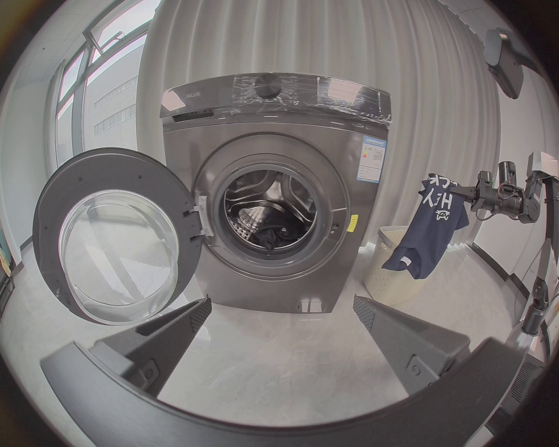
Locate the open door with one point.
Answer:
(116, 233)

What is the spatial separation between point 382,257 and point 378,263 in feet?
0.164

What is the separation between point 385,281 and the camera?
596mm

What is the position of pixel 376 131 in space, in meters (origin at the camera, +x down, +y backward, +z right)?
(-0.217, -0.283, 0.228)

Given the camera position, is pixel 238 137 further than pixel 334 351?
No

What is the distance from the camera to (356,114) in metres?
0.264

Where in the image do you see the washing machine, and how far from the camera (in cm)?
(273, 193), 66.4 cm

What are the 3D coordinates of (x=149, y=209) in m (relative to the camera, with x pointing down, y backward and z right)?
(-0.030, -0.264, -0.284)

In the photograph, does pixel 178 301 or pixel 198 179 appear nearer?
pixel 198 179

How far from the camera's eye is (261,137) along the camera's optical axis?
315mm

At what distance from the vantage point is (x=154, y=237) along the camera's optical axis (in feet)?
0.866

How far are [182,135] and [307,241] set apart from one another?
0.462 m

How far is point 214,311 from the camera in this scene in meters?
0.603

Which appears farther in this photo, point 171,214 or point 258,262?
point 258,262

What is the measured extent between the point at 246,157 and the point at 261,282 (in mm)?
414

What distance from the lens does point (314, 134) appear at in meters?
0.301

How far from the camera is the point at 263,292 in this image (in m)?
0.547

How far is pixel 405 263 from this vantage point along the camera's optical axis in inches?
13.85

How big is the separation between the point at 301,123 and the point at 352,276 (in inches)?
34.36
